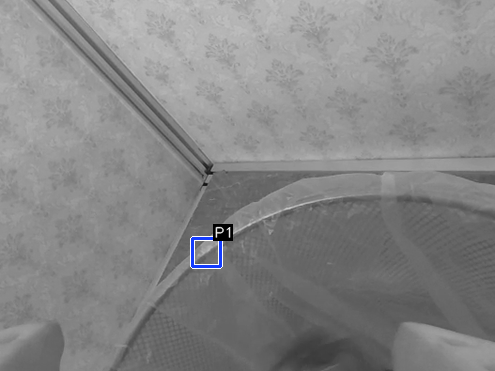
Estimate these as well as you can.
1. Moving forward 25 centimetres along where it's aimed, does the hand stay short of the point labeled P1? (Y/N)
N.
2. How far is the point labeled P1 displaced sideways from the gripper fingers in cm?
I'd say 1.3 centimetres to the left.
